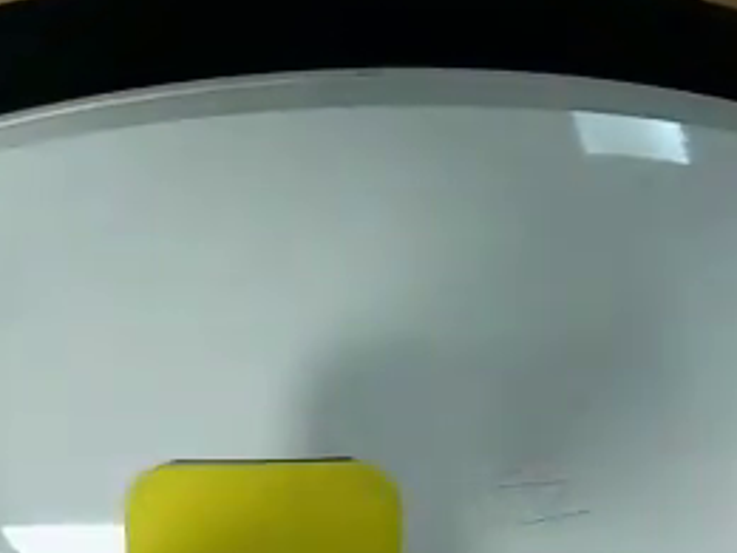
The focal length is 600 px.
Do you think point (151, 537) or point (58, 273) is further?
point (58, 273)

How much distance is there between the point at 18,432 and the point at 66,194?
0.287 feet

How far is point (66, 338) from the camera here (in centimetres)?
18.4

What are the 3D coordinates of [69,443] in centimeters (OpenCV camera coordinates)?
(-10.0, 5.4, 17.6)

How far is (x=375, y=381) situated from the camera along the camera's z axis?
19.2cm

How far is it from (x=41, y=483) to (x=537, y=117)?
0.225m

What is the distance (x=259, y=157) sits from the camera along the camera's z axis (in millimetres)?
206

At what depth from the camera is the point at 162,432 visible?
18.1cm

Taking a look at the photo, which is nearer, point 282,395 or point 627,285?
point 282,395

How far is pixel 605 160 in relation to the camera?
22.1 centimetres

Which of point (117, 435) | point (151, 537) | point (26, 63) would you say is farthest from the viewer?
point (26, 63)

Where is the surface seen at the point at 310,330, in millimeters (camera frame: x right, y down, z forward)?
(-19, 17, 194)

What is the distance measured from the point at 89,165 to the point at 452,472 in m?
0.167

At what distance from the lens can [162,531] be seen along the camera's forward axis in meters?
0.087

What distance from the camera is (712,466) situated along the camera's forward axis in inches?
7.85

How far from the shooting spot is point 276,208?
202mm

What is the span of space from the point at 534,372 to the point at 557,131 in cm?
9.3

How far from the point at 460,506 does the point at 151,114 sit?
0.577 feet

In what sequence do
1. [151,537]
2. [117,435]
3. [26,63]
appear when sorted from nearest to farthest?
[151,537] → [117,435] → [26,63]

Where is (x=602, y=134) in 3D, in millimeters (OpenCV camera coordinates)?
(94, -59, 224)

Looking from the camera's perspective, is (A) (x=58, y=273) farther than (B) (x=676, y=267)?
No

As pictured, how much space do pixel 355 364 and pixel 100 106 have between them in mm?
135

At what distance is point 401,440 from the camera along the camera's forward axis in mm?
189
